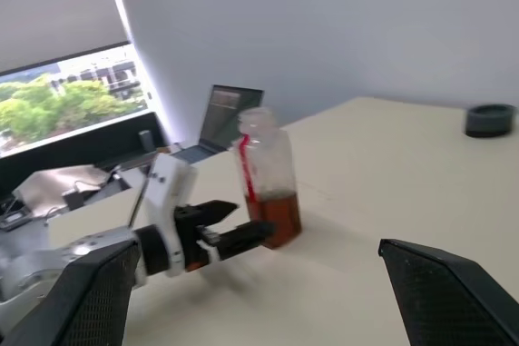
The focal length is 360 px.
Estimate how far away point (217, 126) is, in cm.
98.1
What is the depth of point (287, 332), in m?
0.32
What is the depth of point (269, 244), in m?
0.43
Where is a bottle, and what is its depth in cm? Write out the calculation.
Location: (267, 186)
Endpoints: (253, 108), (284, 244)
Size in the image = sqrt((284 - 253)**2 + (244 - 108)**2) = 139 px
Physical size ~ 16.2 cm
Distance from the camera = focal length * physical size / size in the image = 360 * 16.2 / 139 = 42.0 cm
